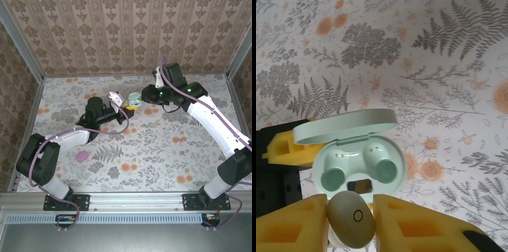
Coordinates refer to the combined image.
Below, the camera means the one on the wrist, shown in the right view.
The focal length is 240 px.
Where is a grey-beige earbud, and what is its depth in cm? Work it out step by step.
Pixel: (351, 218)
Edge pixels: (336, 193), (365, 244)
Size in pixels = √((365 - 336)² + (244 - 193)²) = 59 px
Real size ≈ 2.0 cm
Depth = focal length · real size / size in pixels = 240 · 2.0 / 59 = 8.1 cm
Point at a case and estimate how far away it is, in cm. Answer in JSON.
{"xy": [361, 166], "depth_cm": 14.6}
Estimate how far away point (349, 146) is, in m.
0.149
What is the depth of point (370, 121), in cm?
11.7
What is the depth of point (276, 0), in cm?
61.7
